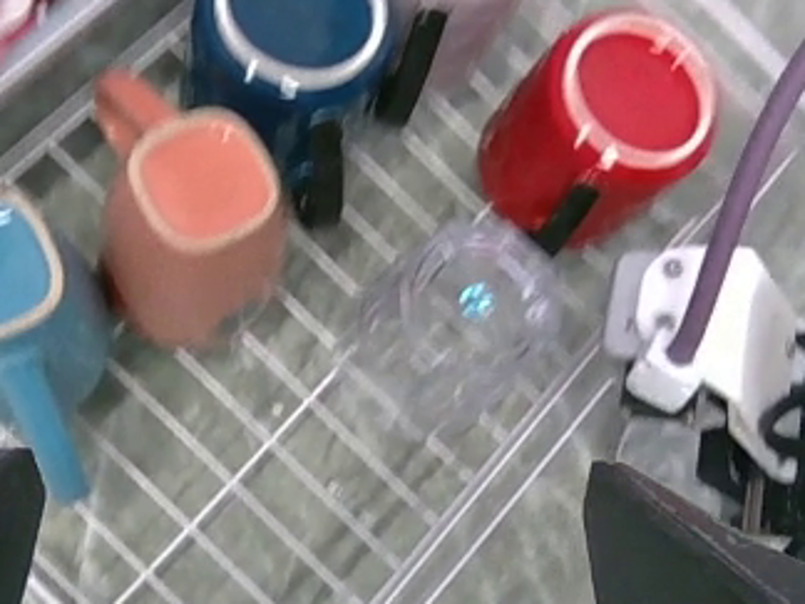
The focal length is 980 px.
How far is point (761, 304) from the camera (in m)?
0.312
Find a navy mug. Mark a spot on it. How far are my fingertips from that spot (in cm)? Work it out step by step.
Where the fingertips would meet: pixel (310, 480), depth ≈ 14.9 cm
Navy mug: pixel (294, 41), depth ≈ 39.0 cm
Forward = object depth − fingertip depth = 39.0 − 14.9 = 24.1 cm
Right of the fingertips ≈ -1.6 cm
Down from the fingertips ≈ -14.7 cm
Total distance = √(forward² + right² + down²) = √(24.1² + (-1.6)² + (-14.7)²) = 28.3 cm
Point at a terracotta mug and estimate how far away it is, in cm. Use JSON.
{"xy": [195, 207], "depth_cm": 34.7}
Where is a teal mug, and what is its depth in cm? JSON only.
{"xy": [1, 319], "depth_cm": 32.5}
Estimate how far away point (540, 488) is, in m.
0.511
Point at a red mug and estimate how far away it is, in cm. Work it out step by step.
Position in the image: (609, 120)
Opposite edges: (534, 67), (659, 192)
Span in pixels = √((659 − 534)² + (192 − 67)²) = 177 px
Physical span ≈ 7.6 cm
Depth = focal length × physical span ÷ span in pixels = 980 × 7.6 ÷ 177 = 42.1 cm
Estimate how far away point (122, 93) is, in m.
0.385
